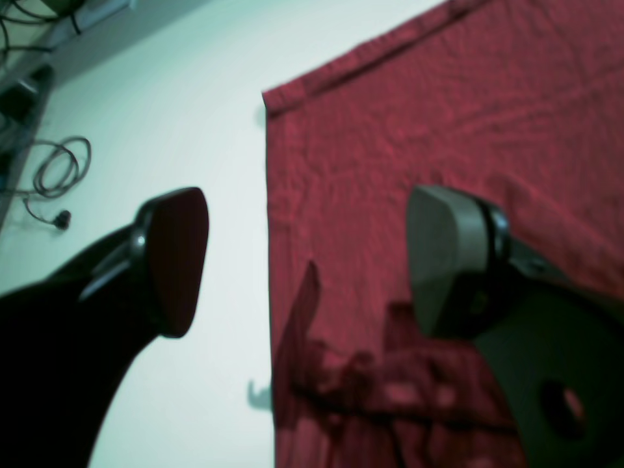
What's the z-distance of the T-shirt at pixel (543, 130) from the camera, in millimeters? Close to 215 millimeters.
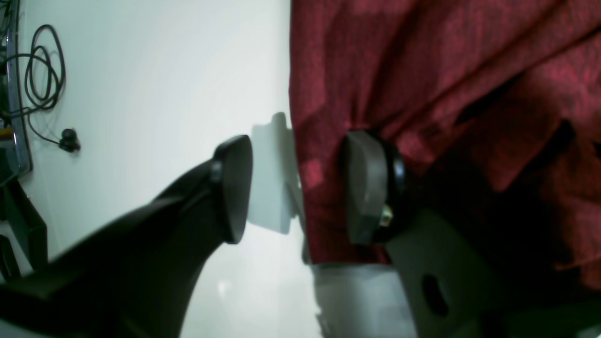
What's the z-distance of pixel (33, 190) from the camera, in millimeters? Close to 294 millimeters.
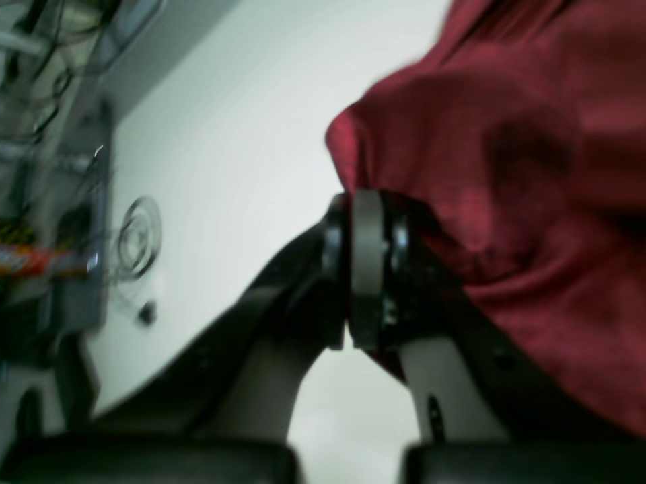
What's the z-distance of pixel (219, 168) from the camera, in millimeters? Close to 348 millimeters.
